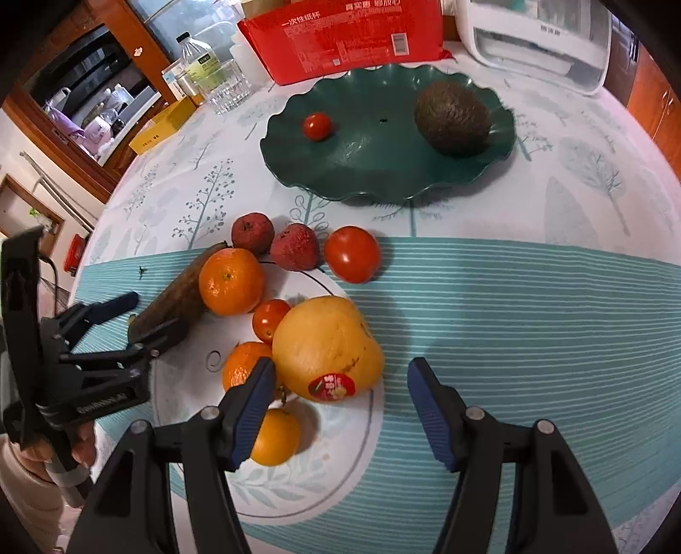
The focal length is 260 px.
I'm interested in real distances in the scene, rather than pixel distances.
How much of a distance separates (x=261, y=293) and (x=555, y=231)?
0.216 metres

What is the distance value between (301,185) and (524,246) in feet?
0.531

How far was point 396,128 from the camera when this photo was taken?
202 mm

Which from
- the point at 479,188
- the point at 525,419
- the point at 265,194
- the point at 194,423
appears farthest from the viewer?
the point at 265,194

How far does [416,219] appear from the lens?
6.71 inches

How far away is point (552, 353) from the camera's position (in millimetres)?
116

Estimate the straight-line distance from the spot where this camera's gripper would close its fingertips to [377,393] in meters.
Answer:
0.029

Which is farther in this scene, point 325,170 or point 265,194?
point 265,194

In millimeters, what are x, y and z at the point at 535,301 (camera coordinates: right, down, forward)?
(121, 5, 130)

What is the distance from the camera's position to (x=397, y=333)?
148 mm

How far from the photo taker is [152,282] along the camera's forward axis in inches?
8.94

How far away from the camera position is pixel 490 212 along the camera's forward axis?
0.517 ft

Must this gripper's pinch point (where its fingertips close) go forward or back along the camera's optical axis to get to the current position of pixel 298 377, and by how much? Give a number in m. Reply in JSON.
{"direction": "back", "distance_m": 0.020}

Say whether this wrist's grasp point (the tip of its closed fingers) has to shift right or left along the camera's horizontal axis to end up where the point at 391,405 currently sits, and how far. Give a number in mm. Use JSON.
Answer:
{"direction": "right", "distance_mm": 27}

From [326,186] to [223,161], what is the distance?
0.603ft

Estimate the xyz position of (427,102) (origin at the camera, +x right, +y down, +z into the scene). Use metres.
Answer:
(0.062, -0.137, 0.143)

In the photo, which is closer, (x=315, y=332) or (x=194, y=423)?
(x=194, y=423)

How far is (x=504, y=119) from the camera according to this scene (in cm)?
15.8

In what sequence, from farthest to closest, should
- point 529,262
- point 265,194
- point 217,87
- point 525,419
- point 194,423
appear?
point 217,87, point 265,194, point 529,262, point 525,419, point 194,423

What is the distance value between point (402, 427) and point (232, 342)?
0.128 m

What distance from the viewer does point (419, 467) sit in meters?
0.117

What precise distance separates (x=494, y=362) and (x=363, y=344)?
3.20 inches

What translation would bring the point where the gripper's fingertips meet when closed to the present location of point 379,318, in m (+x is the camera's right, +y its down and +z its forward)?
(0.022, -0.021, 0.024)

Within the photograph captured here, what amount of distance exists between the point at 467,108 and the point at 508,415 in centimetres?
19.8

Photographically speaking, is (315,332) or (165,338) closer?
(315,332)

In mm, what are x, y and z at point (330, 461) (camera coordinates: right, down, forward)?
(-7, 99, 130)

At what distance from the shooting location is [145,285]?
0.230 meters
